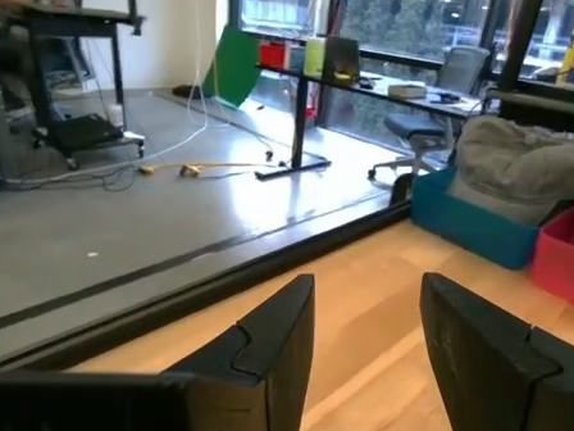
Input: What's the depth of the grey hat at <523, 150> in this frame in metres? No need to be exact. Reply in plain English.
Output: I'd estimate 0.6 m.
Input: What's the depth of the point at <390, 162> in this frame in metres? No need to be exact. Reply in plain English.
Output: I'd estimate 3.4 m.
Input: What's the depth of the point at <95, 217> in this frame in metres? No need to be exact. Reply in plain English.
Output: I'd estimate 2.3 m.
Input: What's the depth of the point at <440, 400> in this frame in metres? No need to be exact. Reply in plain English.
Output: I'd estimate 0.3 m.
Input: What's the depth of the point at <55, 71> in this frame in metres? No need to be exact. Reply in plain English.
Output: I'd estimate 3.3 m.
Input: What's the depth of the point at <21, 340> in this frame in metres? No need to be exact. Reply in plain English.
Output: I'd estimate 1.5 m.
Input: distance from the point at <21, 340> to the grey hat at <523, 150> in metres? No need to be exact. Reply in plain English.
Output: Approximately 1.6 m.
Input: Estimate how far from the lens the point at <45, 108> is. [metres] No need to be exact. Reply in plain English.
Output: The point at <45, 108> sits about 3.0 m away.
